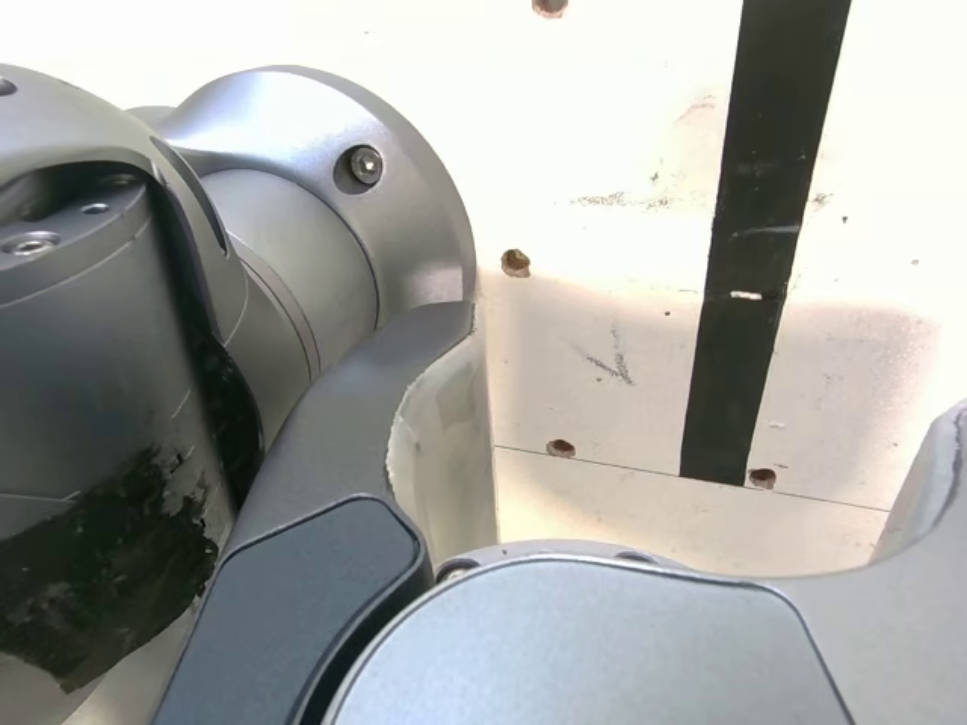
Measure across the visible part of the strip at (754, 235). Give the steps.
Actual size ≈ 2.0 cm
Edges: (713, 226), (794, 244)
Size in the image = sqrt((794 - 713)^2 + (244 - 226)^2) = 83 px
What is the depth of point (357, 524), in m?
0.07
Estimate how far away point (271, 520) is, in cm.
7.3
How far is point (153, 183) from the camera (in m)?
0.09
